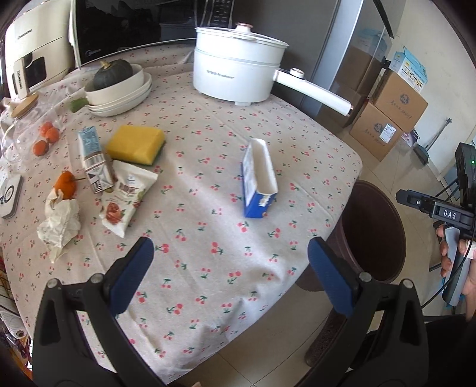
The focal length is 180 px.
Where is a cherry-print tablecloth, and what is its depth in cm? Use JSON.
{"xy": [208, 268], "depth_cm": 19.8}
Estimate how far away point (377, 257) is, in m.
0.360
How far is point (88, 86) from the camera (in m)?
0.287
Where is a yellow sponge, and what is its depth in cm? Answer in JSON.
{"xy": [135, 144], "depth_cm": 25.0}
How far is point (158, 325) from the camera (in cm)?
14.6
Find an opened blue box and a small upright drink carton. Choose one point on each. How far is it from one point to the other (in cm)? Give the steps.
Opened blue box: pixel (258, 178), depth ≈ 20.6 cm
Small upright drink carton: pixel (93, 160), depth ≈ 19.3 cm
Difference across the image ≈ 21.6 cm
Depth difference = 20.6 − 19.3 = 1.3 cm
Straight-line distance = √(difference across the image² + depth difference²) = √(21.6² + 1.3²) = 21.6 cm
